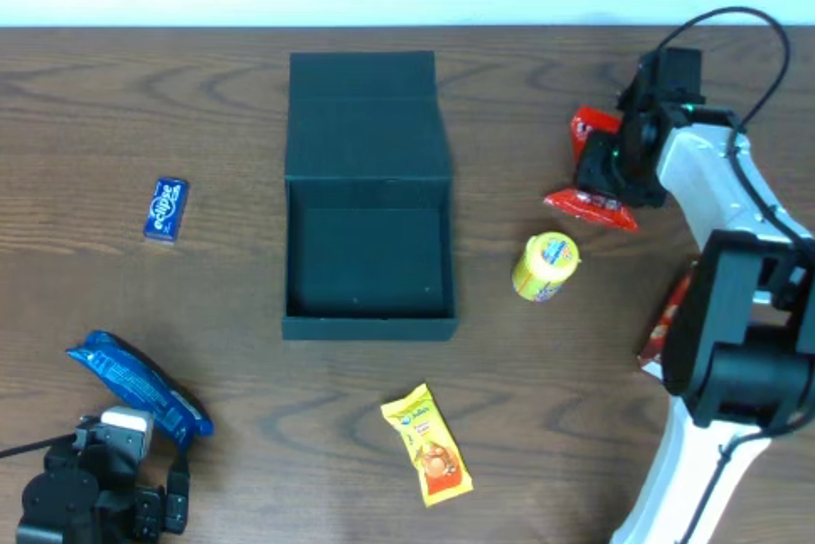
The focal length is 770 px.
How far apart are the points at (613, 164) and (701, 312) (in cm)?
33.7
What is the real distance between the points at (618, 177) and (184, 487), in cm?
55.7
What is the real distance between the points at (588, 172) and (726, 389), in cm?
39.1
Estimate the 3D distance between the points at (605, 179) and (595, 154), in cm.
3.1
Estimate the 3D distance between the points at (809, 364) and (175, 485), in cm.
52.2
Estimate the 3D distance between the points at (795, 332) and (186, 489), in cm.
51.6
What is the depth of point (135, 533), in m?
0.72
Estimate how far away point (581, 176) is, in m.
0.87
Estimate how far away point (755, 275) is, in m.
0.52
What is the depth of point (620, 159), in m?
0.81
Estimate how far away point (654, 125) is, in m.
0.70
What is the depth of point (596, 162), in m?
0.87
